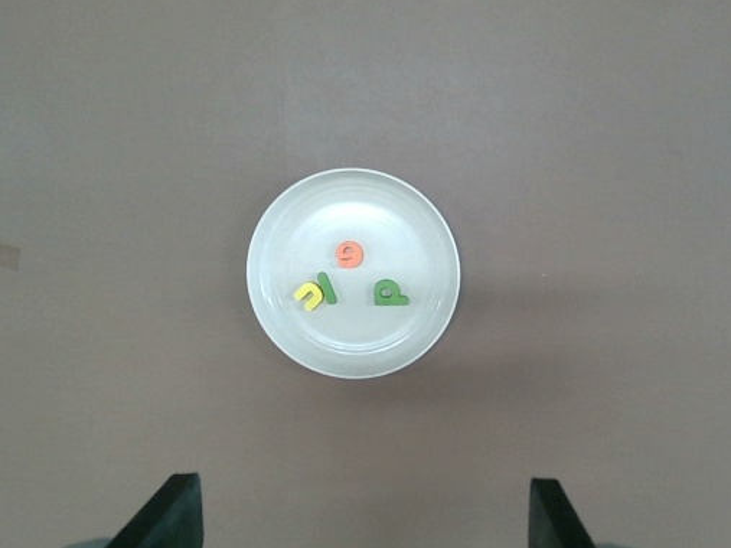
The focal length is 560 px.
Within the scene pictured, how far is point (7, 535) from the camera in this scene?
61.7 cm

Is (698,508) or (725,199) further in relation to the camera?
(698,508)

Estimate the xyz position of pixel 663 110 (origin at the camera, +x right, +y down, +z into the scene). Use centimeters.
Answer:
(27.8, -15.3, 50.1)

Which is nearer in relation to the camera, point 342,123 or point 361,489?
point 342,123

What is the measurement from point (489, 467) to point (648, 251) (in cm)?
26.9

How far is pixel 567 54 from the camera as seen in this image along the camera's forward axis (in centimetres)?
50.1

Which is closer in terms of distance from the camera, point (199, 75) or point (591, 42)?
point (591, 42)

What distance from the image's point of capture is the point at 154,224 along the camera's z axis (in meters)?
0.554

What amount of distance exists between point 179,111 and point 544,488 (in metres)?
0.500

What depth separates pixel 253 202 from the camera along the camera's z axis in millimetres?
544

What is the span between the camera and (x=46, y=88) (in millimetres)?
544

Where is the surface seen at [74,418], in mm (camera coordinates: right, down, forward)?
(-299, 150, 591)

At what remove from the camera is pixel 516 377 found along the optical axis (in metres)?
0.548

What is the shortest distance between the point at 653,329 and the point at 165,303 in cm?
48.4

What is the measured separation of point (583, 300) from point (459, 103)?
224 millimetres

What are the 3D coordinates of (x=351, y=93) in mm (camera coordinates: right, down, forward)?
(-13, -167, 522)

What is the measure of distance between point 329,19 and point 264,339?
1.011 feet

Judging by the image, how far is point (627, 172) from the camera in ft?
1.677

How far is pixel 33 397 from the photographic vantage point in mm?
591

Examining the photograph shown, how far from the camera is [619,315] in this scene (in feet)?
1.742

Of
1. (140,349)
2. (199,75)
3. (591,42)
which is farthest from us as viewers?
(140,349)

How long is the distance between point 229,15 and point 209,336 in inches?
11.95

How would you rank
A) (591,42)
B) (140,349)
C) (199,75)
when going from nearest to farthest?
(591,42)
(199,75)
(140,349)
